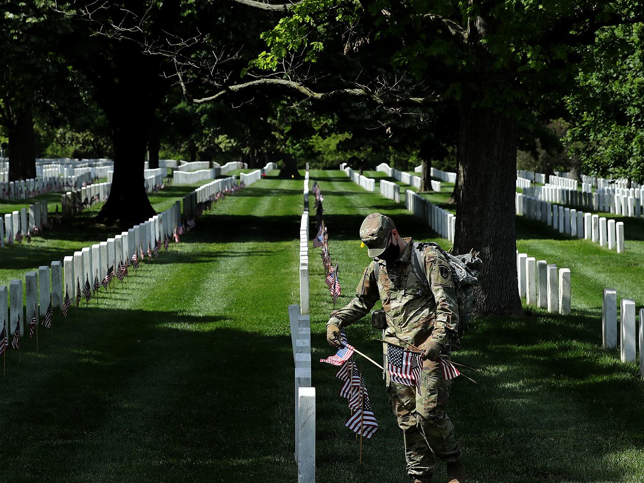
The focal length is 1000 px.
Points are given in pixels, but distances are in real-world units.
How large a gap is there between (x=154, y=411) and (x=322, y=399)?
1.65 metres

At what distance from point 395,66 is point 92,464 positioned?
829 centimetres

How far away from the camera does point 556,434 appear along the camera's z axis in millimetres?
8646

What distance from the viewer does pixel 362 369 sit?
1137 cm

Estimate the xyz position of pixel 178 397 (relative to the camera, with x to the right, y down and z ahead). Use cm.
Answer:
(-144, 157, 1010)

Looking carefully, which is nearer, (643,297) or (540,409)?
(540,409)

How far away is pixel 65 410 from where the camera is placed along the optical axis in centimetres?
952

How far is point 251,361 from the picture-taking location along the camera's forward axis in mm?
11909

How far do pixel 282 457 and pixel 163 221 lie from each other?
17549mm

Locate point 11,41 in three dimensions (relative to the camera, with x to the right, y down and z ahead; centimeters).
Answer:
(-740, -477, 2391)

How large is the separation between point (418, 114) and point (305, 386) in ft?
59.8

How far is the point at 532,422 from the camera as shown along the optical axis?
357 inches

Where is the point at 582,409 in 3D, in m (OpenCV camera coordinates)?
(2.48, 1.60, 9.55)

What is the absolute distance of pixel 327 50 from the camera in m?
26.9

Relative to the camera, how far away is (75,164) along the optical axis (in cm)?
6462

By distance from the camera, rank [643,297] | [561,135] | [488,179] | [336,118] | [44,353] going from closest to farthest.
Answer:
1. [44,353]
2. [488,179]
3. [643,297]
4. [336,118]
5. [561,135]

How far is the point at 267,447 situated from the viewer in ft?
27.4

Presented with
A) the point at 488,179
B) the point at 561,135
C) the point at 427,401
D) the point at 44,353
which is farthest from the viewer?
the point at 561,135

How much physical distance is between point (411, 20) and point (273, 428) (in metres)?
6.80

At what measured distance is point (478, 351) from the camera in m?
12.3

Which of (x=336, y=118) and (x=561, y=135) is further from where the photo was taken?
(x=561, y=135)

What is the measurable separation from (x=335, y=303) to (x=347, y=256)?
684 cm

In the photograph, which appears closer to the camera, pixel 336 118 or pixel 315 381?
pixel 315 381
